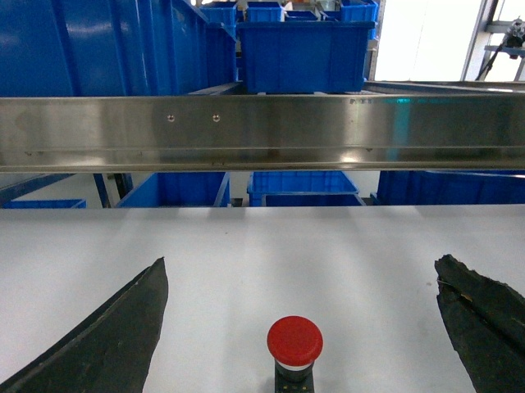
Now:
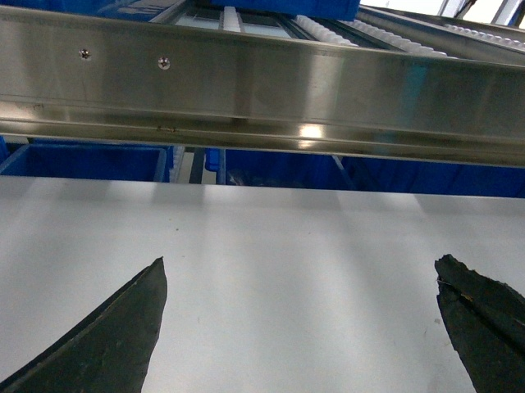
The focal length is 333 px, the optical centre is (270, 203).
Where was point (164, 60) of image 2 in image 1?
[216, 115]
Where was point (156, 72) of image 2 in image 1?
[210, 124]
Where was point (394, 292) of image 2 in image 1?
[392, 268]
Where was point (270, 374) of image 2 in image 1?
[293, 314]
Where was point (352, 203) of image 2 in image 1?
[361, 214]
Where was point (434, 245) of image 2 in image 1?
[430, 239]
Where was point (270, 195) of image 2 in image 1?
[295, 211]
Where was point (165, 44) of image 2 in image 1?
[217, 106]
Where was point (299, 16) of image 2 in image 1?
[315, 92]
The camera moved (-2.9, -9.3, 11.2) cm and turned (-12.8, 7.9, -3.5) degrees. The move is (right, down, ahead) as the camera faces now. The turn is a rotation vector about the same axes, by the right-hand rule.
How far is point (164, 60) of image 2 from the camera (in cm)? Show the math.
Match in image 1: (216, 115)
Lens distortion: small
With the camera's turn undone = (216, 115) rotated by (12.8, -7.9, 3.5) degrees = (169, 19)
Shift in y = 19 - 60 = -41 px
Pixels from centre = 19 - 203 = -184 px
Depth = (focal length × move down - pixels from centre × move ahead) / shift = (333 × (-9.3) - (-184) × 11.2) / (-41) = (-3096.9 - (-2060.8)) / (-41) = -1036.1 / (-41) = 25.3 cm
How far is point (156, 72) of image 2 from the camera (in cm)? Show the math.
Match in image 1: (210, 124)
Lens distortion: small
With the camera's turn undone = (210, 124) rotated by (12.8, -7.9, 3.5) degrees = (161, 29)
Shift in y = 29 - 72 = -43 px
Pixels from centre = 29 - 203 = -174 px
Depth = (focal length × move down - pixels from centre × move ahead) / shift = (333 × (-9.3) - (-174) × 11.2) / (-43) = (-3096.9 - (-1948.8)) / (-43) = -1148.1 / (-43) = 26.7 cm
